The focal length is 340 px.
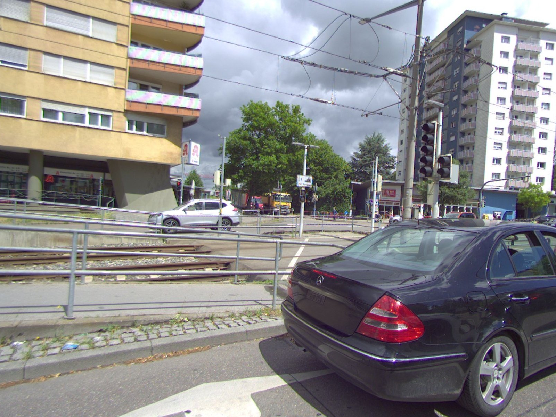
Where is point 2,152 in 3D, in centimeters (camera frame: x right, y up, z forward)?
(-1852, 367, 2453)

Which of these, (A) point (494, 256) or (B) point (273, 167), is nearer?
(A) point (494, 256)

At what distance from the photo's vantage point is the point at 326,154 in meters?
64.4

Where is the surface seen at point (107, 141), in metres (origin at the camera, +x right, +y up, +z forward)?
(-11.22, 4.26, 23.51)

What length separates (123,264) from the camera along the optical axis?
8.11m

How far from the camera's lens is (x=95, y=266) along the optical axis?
7.83 meters

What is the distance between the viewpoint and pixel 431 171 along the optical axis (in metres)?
8.46

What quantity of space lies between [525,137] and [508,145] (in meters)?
3.18

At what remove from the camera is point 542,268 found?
9.74 feet

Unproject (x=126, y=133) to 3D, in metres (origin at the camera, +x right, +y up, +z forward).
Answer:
(-10.14, 4.85, 23.90)

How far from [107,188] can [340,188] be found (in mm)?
40341

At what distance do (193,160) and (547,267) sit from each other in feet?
77.9

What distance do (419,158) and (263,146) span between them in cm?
2481

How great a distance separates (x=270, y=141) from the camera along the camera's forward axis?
30.5m

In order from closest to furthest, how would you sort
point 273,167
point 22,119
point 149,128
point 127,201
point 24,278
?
point 24,278, point 22,119, point 127,201, point 149,128, point 273,167

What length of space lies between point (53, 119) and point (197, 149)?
872 centimetres

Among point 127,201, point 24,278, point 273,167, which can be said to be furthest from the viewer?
point 273,167

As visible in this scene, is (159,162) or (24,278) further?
(159,162)

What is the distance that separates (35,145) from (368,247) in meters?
24.6

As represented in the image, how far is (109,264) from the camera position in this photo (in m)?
7.97

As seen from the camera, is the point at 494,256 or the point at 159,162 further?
the point at 159,162

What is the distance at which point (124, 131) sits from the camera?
2384cm

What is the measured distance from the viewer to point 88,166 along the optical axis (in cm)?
2664
